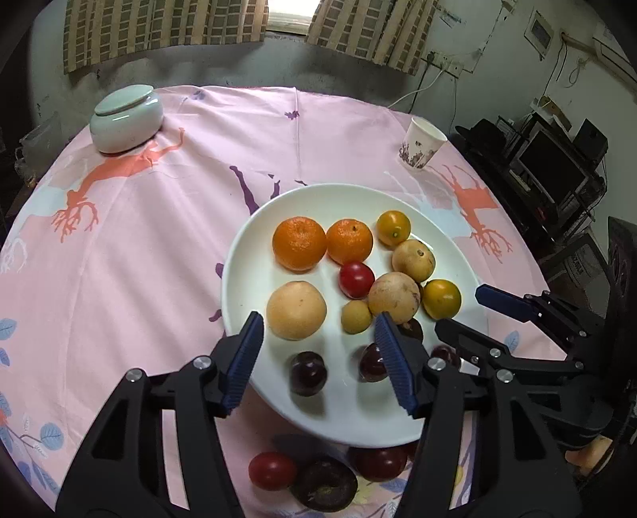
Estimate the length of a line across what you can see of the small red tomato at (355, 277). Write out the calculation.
Physical span ~ 3.1 cm
Opposite edges: (346, 295), (363, 263)
Span in the image = sqrt((363 - 346)**2 + (295 - 263)**2) = 36 px
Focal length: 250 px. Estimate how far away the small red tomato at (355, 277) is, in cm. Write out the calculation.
Distance from the camera = focal length * physical span / span in the image = 250 * 3.1 / 36 = 21.5 cm
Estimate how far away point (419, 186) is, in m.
0.37
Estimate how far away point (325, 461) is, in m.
0.12
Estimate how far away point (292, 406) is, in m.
0.14
